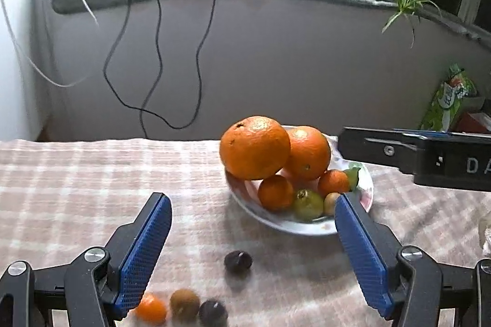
Query: If the green packet at column 445, row 104 swapped spots with whatever lies at the centre of the frame, would the centre item head left or right?
Result: right
Query: With fake shallow focus locked on the nearest part of the scene, which of the green fruit at column 309, row 204 or the green packet at column 445, row 104 would look crisper?
Result: the green fruit
Query: The arm must reach the green packet at column 445, row 104, starting from the green fruit at column 309, row 204; which direction across the image is that, left or right?
Result: right
Query: If this image loads line by line from the top down, which of the green fruit at column 309, row 204 or the large orange at column 254, row 149 appears on screen first?
Result: the large orange
